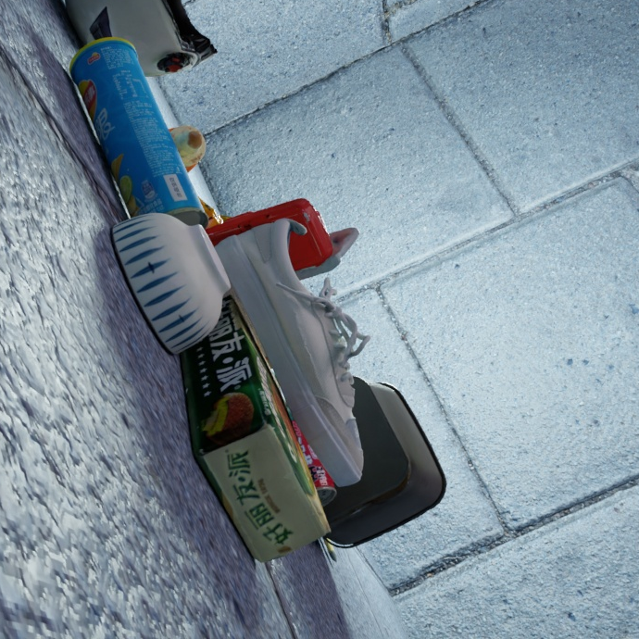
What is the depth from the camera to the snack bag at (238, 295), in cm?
117.3
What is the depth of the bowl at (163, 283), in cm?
68.9
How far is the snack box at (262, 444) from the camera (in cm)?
70.5
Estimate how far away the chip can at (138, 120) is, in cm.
82.8
